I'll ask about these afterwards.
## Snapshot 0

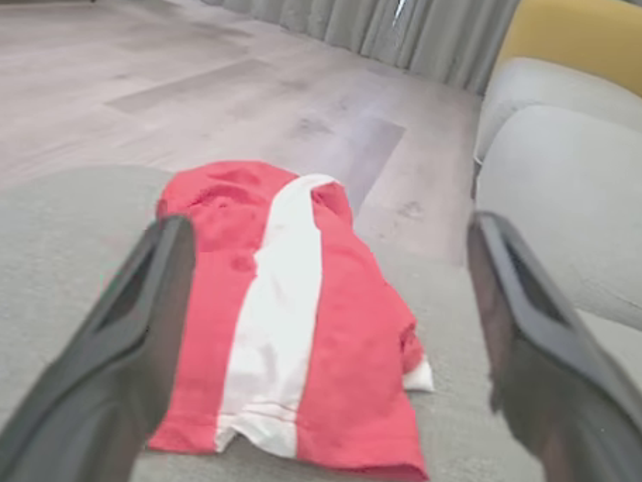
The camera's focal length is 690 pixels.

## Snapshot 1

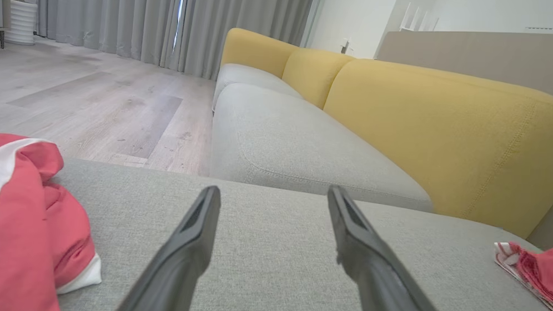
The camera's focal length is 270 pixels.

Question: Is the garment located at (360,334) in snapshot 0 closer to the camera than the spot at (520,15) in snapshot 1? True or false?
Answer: True.

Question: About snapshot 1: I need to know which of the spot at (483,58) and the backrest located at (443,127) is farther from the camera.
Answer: The spot at (483,58).

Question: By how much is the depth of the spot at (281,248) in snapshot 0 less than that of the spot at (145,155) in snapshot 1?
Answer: 0.81 m.

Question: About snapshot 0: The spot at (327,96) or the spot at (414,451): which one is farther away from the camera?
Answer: The spot at (327,96).

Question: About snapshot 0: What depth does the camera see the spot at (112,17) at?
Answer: ~2.73 m.

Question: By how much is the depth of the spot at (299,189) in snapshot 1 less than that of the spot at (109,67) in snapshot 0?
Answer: 1.49 m.

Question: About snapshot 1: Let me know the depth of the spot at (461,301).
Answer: ~0.27 m.

